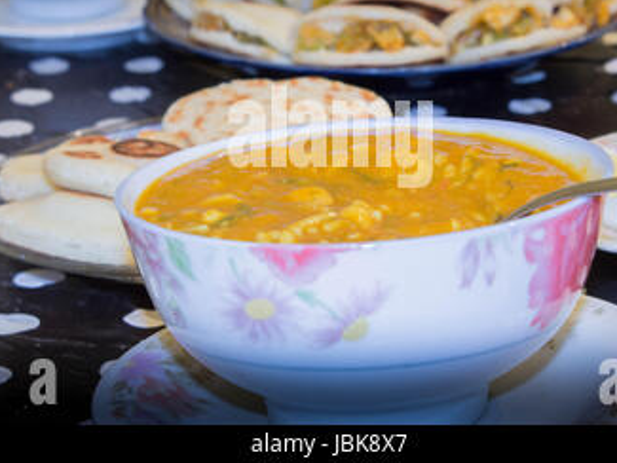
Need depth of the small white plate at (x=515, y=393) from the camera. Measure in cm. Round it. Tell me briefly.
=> Maybe 68 centimeters.
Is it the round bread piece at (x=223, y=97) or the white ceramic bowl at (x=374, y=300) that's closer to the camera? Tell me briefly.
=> It's the white ceramic bowl.
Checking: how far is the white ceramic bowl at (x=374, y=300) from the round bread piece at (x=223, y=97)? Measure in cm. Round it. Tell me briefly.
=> They're about 28 centimeters apart.
